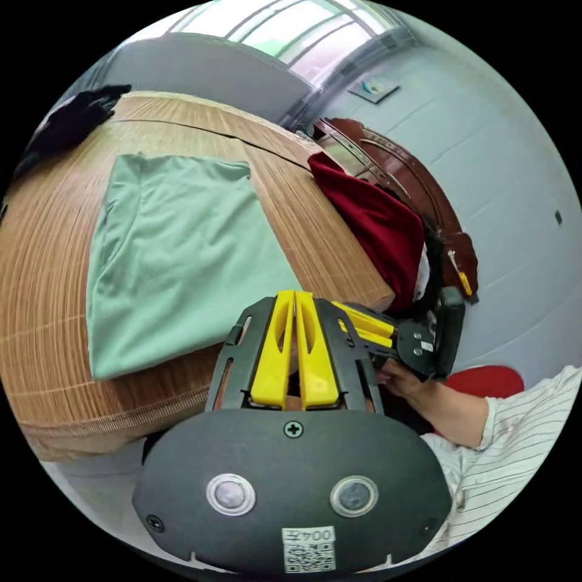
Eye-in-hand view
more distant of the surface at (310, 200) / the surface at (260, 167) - the surface at (310, 200)
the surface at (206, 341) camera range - 19 cm
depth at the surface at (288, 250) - 39 cm
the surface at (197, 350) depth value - 19 cm
